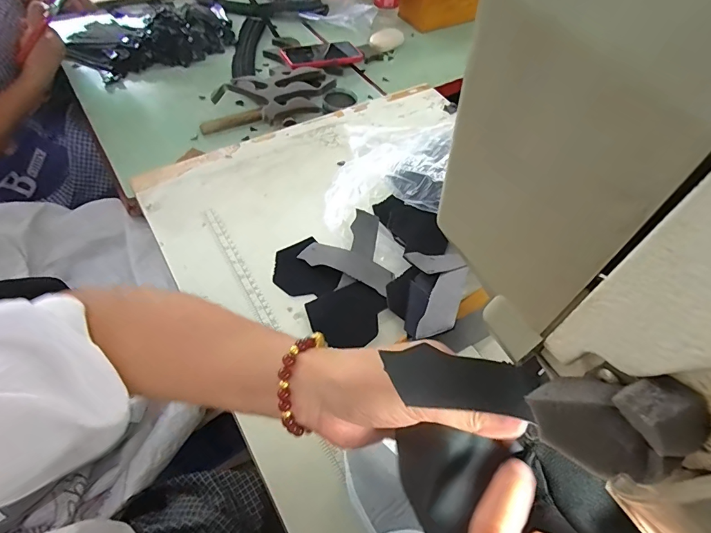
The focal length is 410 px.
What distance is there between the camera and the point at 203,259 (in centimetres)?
51.9

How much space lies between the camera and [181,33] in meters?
0.841

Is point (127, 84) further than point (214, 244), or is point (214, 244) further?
point (127, 84)

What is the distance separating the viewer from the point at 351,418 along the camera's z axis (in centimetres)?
23.4

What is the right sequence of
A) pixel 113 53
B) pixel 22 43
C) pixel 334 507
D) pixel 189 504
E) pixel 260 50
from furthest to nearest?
pixel 260 50 > pixel 113 53 > pixel 22 43 > pixel 189 504 > pixel 334 507

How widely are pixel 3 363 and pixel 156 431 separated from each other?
347 millimetres

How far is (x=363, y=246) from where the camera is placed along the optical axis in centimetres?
52.7

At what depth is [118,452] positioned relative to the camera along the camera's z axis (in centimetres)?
53.5

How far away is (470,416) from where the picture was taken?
223 mm

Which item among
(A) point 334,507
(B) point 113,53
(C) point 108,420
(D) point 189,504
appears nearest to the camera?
(C) point 108,420

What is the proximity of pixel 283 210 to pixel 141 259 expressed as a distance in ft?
0.830

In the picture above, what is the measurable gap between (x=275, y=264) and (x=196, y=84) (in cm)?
58.5

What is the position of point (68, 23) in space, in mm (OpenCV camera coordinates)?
(-639, -540, 899)

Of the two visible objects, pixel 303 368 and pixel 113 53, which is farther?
pixel 113 53

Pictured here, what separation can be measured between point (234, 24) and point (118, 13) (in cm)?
27.9

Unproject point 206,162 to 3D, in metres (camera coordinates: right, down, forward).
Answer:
(-0.226, -0.157, 0.615)

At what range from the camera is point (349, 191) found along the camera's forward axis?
0.568m

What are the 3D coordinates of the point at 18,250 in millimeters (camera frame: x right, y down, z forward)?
(-576, -27, 690)

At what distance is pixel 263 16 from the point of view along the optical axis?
985 millimetres

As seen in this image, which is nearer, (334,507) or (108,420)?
(108,420)

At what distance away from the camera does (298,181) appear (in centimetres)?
59.3

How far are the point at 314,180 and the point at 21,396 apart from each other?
433mm

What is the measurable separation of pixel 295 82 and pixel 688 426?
0.815m
